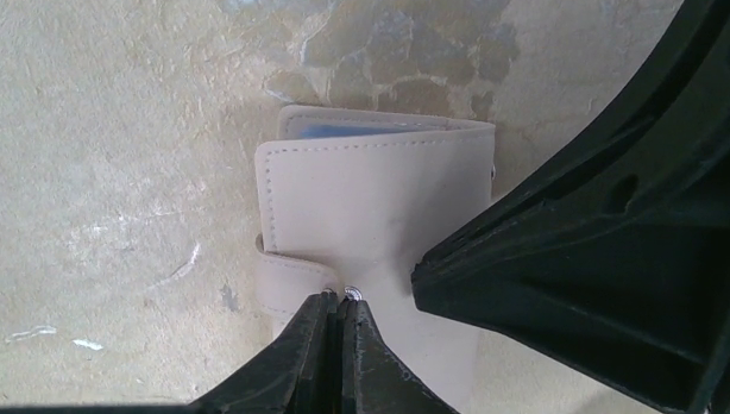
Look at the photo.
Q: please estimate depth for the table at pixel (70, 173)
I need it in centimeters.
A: ~17.0 centimetres
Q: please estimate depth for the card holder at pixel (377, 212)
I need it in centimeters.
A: ~15.9 centimetres
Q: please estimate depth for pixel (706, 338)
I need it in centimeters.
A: ~11.1 centimetres
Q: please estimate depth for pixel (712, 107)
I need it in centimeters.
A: ~7.9 centimetres
